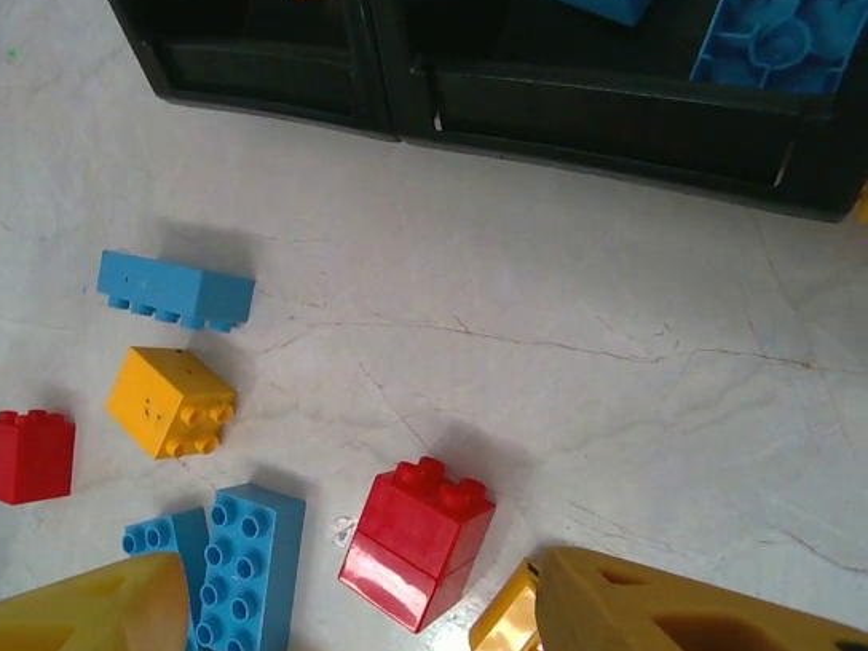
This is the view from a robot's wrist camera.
The gap between the jaw tips and the red lego seen at (29, 449) is about 27.2 centimeters.
The distance from the fingertips to the yellow lego seen at (171, 402) is 17.2 centimeters.
The left/right gap between the gripper fingers and the stray blue brick seen at (157, 289) measures 8.1 centimeters to the left.
